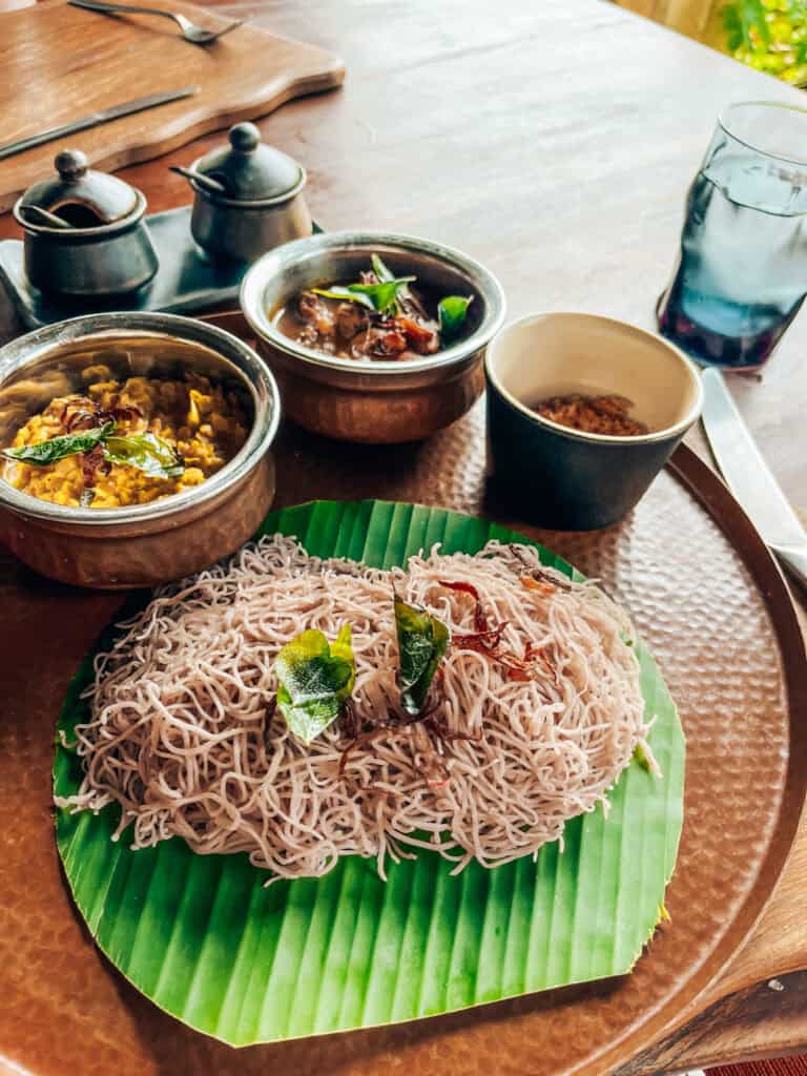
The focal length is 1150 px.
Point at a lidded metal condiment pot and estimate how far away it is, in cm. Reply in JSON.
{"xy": [85, 231], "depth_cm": 55.0}
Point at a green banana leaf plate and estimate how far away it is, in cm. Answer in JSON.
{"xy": [359, 914], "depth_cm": 40.4}
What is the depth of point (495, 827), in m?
0.428
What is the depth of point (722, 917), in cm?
40.9
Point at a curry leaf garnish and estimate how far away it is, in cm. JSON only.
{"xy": [314, 680], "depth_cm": 42.2}
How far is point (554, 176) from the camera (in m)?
0.763
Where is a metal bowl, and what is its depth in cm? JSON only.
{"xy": [370, 379], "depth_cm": 49.2}
